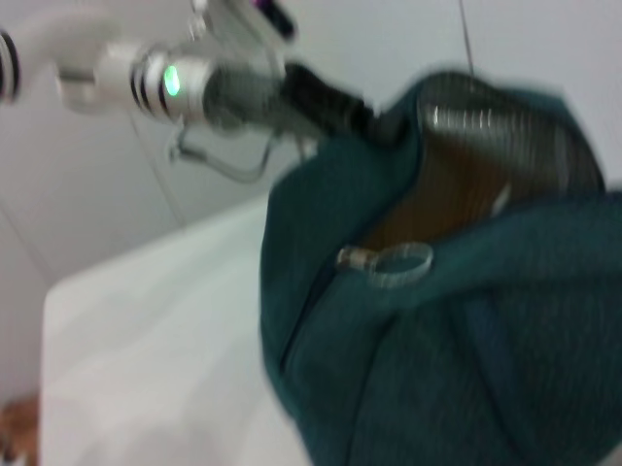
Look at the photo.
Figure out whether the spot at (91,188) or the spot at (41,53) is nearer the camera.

the spot at (41,53)

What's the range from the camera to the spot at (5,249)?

1.41 m

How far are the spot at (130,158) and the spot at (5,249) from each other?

0.38 m

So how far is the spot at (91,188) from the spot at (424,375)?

1.26 m

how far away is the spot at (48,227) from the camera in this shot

1.40 m

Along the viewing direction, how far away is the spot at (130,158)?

1.36 m

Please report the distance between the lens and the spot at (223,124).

0.39 m

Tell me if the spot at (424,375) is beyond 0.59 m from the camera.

nope

